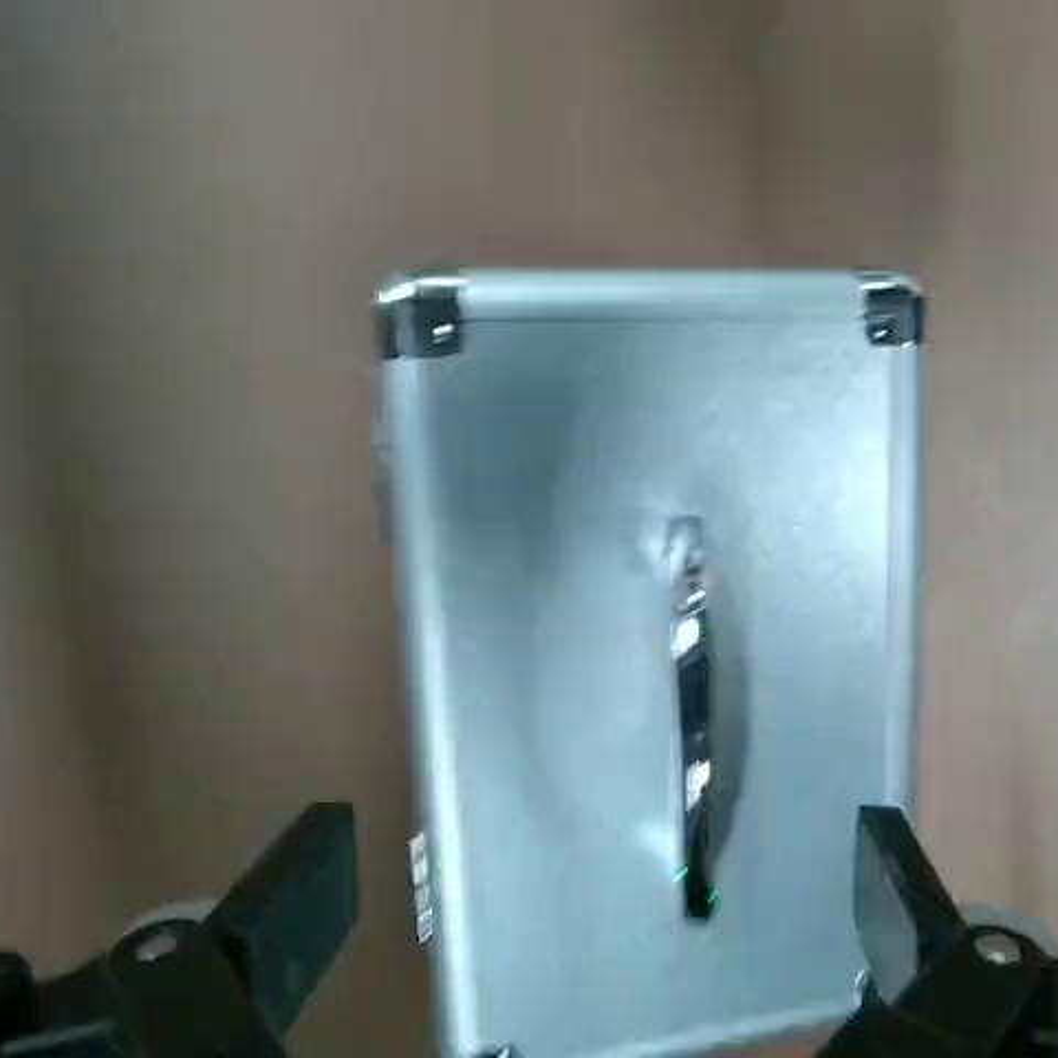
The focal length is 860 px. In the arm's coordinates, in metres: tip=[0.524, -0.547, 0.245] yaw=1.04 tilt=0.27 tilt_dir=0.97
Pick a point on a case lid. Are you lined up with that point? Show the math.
Case lid: at (565, 662)
Going straight down, the gripper lands at: (548, 677)
Offset right in the image ≈ 0.005 m
Offset up in the image ≈ 0.004 m
Image right, in the arm's axes = (cos(yaw), sin(yaw)) = (cos(1.04), sin(1.04)) = (0.506, 0.862)
Image up, in the arm's axes = (-sin(yaw), cos(yaw)) = (-0.862, 0.506)
Move = offset right × image right + offset up × image up = 0.005 × (0.506, 0.862) + 0.004 × (-0.862, 0.506) = (-0.001, 0.006) m
New position = tip + move = (0.524, -0.547) + (-0.001, 0.006) = (0.523, -0.541) m
Distance to move = √((-0.001)² + 0.006²) = 0.006 m
Lined up (within 0.02 m)? 0.006 < 0.02, so yes
